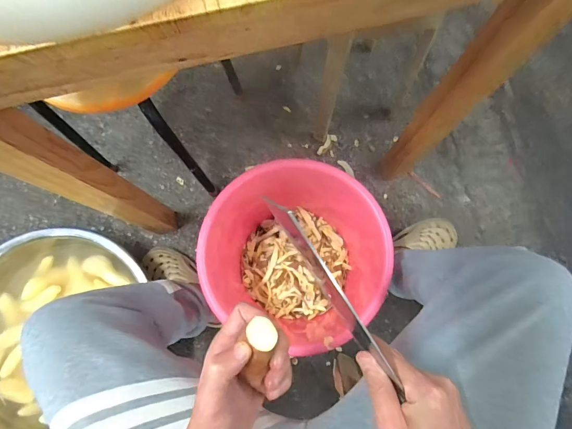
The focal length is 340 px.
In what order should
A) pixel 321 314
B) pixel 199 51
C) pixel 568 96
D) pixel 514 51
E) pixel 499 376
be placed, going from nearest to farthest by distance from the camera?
pixel 199 51 < pixel 499 376 < pixel 514 51 < pixel 321 314 < pixel 568 96

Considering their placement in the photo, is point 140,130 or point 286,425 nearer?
point 286,425

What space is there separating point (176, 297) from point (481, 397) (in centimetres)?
53.3

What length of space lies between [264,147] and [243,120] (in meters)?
0.126

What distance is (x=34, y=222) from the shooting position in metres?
0.960

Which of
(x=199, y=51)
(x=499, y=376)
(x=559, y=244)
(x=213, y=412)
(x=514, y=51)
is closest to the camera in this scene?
(x=213, y=412)

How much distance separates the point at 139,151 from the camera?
102.8 cm

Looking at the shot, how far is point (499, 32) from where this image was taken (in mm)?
454

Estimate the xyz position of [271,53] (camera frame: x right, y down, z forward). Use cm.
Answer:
(-4.6, -49.6, 106.5)

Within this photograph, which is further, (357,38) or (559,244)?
(357,38)

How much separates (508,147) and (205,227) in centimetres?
91.2

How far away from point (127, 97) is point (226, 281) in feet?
1.534

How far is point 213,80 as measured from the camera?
1.057 m

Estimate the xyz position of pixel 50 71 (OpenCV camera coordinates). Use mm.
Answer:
(-199, -121, 292)

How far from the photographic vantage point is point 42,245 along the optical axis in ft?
2.792

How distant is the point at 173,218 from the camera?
947mm

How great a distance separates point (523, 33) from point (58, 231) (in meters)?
0.905

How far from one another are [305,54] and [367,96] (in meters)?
0.231

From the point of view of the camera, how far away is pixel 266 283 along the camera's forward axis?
0.836 metres

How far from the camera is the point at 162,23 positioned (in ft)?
0.823

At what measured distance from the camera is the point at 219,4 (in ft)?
0.820

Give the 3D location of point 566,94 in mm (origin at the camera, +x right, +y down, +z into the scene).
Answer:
(843, -362, 1038)

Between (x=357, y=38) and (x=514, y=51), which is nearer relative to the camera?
(x=514, y=51)
